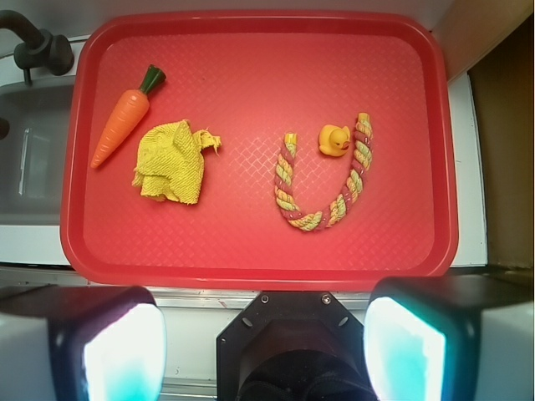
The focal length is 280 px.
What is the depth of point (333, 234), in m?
0.29
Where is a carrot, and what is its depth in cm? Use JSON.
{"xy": [121, 124], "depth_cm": 28.0}
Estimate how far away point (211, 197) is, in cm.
29.3
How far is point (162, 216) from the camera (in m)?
0.29
